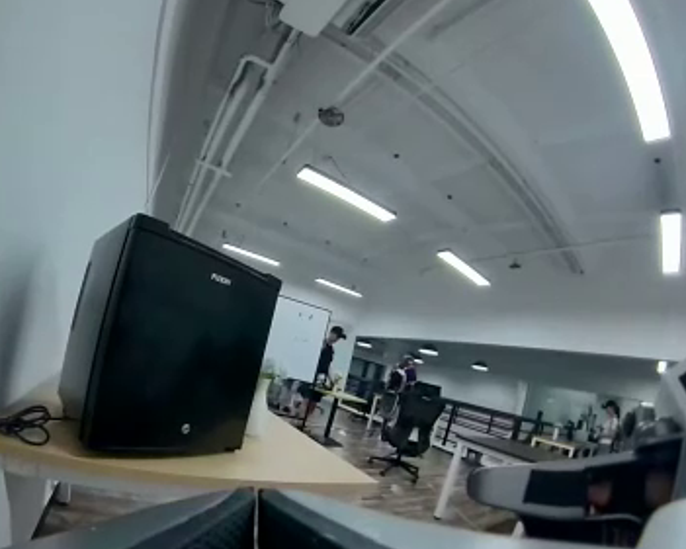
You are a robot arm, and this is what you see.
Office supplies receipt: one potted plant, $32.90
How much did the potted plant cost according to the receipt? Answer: The potted plant cost $32.90.
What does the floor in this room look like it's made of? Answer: It looks like wood or wood-effect planks.
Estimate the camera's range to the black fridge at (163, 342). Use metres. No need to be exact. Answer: 0.5 metres.
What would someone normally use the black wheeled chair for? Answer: Sitting at a desk
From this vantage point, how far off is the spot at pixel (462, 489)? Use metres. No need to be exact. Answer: 3.2 metres.
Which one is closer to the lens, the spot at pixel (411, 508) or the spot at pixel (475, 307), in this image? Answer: The spot at pixel (411, 508).
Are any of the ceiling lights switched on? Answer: Yes, several long ceiling lights are glowing.
